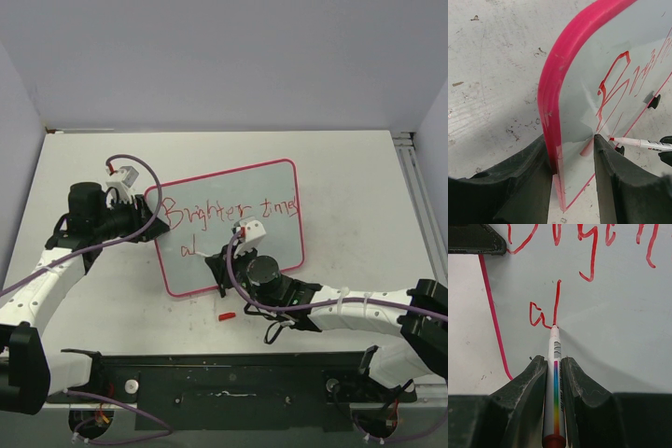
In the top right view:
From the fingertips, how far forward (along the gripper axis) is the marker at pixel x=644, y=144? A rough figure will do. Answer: Around 3 centimeters forward.
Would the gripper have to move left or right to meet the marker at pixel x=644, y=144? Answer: Right for the marker at pixel x=644, y=144.
